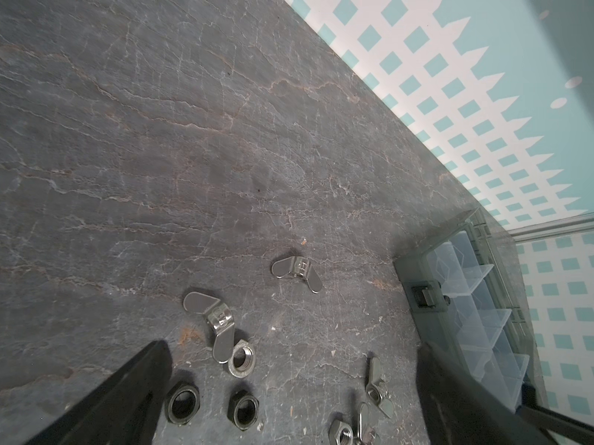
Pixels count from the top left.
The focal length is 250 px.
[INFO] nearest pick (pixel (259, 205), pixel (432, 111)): pixel (259, 205)
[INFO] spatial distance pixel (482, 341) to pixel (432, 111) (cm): 41.1
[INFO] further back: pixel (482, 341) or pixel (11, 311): pixel (482, 341)
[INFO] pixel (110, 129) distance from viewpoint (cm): 19.3
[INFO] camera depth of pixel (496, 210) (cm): 72.4
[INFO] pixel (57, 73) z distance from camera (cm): 18.1
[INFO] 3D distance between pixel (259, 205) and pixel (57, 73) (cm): 18.5
